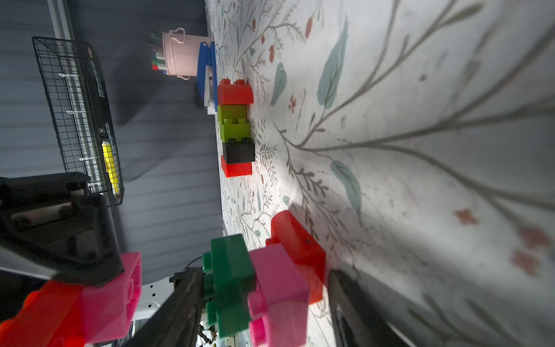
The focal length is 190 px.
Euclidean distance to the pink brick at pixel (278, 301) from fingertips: 1.7 centimeters
